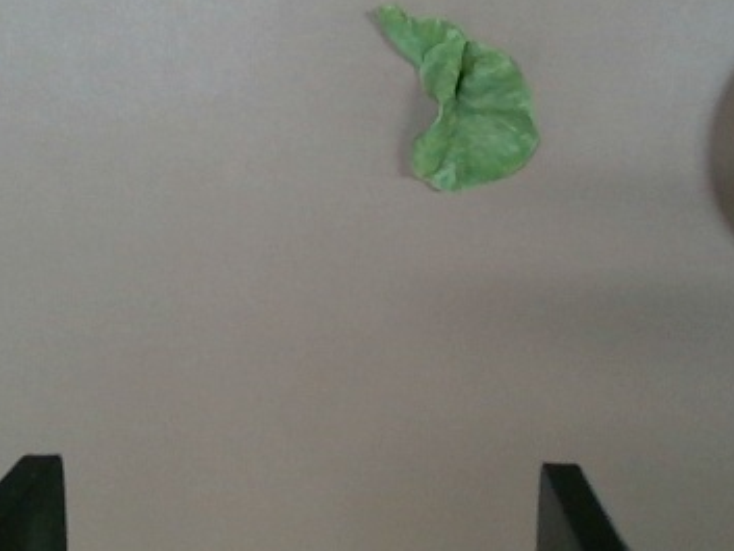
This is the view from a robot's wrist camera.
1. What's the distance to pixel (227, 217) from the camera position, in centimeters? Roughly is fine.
59
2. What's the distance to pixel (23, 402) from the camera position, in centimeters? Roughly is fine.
63
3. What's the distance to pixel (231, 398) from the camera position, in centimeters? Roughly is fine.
63
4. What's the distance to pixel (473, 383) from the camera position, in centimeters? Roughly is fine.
62
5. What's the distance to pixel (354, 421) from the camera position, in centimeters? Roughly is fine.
63
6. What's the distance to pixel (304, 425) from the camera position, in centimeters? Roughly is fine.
63
